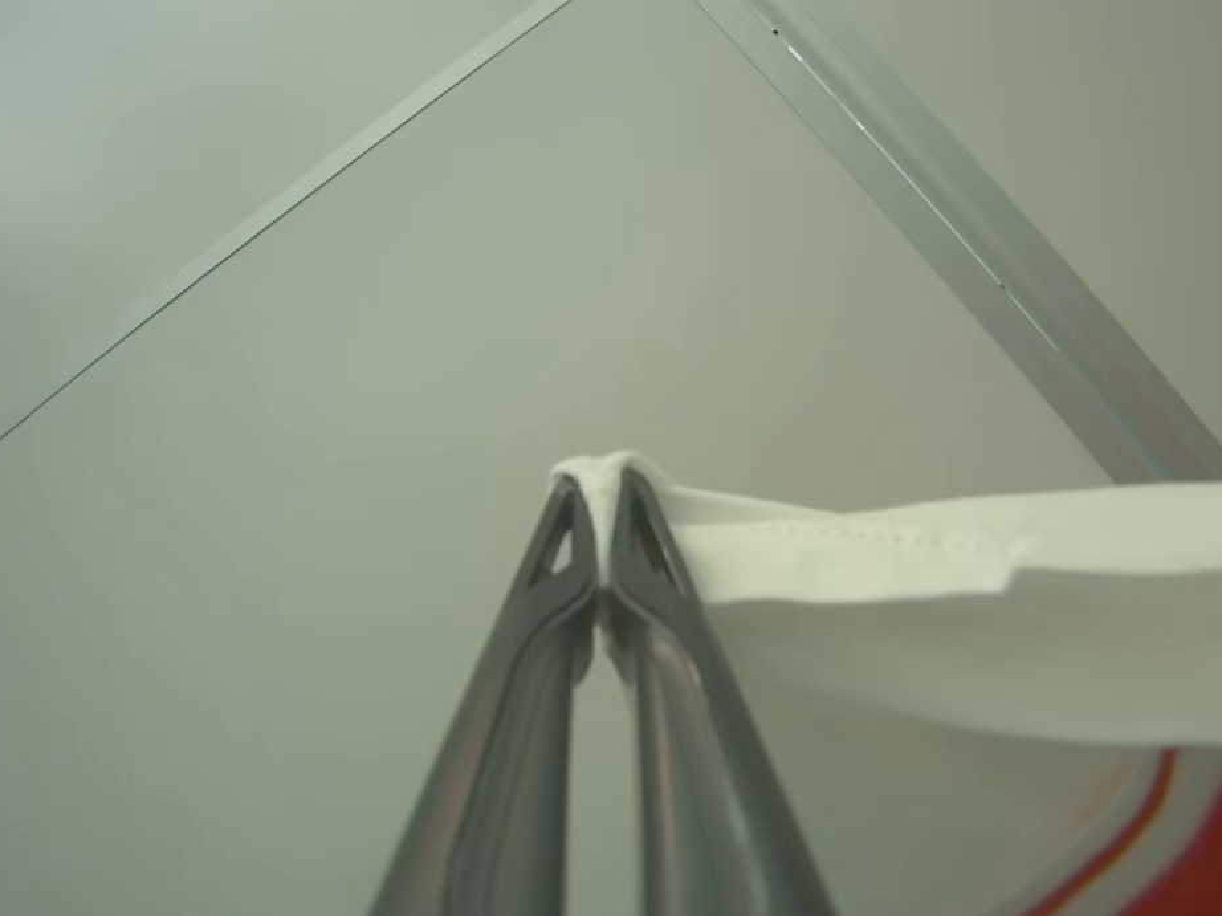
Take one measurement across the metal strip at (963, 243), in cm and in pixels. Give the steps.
Real size ≈ 7.8 cm
Edge pixels: (934, 269), (1011, 202)
Apparent size = √((1011 - 934)² + (269 - 202)²) = 102 px
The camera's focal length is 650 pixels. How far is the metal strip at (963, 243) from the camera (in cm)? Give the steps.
Distance = focal length · real size / apparent size = 650 · 7.8 / 102 = 49.7 cm
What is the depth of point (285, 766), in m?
0.493
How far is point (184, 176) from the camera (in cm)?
57.1
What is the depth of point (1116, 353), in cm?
45.3
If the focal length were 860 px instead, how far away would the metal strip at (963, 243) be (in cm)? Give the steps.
Distance = focal length · real size / apparent size = 860 · 7.8 / 102 = 65.8 cm
